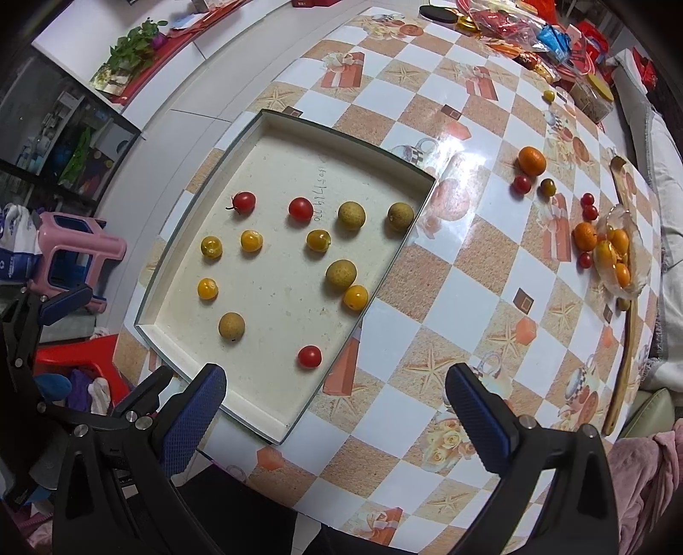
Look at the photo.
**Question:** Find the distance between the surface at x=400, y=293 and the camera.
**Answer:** 24.6 centimeters

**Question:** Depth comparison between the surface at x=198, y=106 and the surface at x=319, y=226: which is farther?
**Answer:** the surface at x=198, y=106

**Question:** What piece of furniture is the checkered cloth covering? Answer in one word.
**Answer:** Table

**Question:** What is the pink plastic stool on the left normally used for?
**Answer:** It is normally used for sitting on.

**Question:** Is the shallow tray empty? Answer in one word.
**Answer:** No

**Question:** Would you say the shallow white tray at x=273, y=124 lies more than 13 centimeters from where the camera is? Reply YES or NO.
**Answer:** YES

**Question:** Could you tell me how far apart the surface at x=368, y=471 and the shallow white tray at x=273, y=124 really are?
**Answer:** 40.8 centimeters

